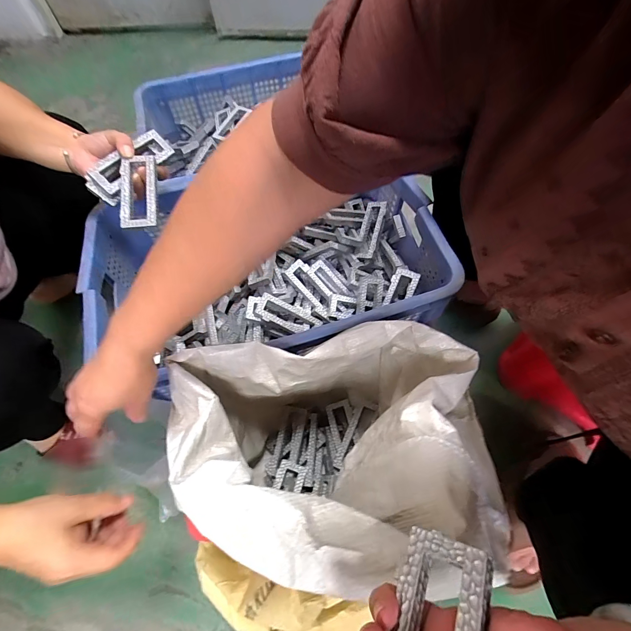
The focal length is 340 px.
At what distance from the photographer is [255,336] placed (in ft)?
1.871

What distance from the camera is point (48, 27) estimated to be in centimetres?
117.9

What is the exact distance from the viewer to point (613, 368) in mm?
179

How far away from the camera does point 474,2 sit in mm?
146

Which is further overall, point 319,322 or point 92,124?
point 92,124

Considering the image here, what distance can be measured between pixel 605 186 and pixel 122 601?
779mm

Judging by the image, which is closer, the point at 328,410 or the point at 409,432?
the point at 409,432

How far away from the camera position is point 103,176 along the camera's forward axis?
440 mm

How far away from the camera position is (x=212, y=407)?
364mm

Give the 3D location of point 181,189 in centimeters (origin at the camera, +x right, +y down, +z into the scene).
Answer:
(-23.0, -21.6, 57.5)

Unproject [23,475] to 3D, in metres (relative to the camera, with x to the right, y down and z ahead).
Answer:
(-0.564, 0.308, 0.650)

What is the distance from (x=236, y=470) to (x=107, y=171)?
41.4cm

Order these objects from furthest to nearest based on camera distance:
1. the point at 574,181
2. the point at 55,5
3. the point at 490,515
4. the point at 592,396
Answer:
the point at 55,5
the point at 490,515
the point at 592,396
the point at 574,181

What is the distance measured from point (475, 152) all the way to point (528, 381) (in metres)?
0.575

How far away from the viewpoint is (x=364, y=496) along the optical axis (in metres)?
0.318

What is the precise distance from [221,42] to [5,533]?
1.722 m

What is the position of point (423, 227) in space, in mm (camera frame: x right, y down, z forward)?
(172, -140, 536)

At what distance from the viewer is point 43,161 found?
18.87 inches

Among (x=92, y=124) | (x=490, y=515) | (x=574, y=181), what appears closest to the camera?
(x=574, y=181)

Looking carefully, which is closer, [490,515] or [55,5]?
[490,515]

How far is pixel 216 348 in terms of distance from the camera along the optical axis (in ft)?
1.315

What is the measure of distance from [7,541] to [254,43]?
5.377 ft

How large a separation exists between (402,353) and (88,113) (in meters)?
1.177
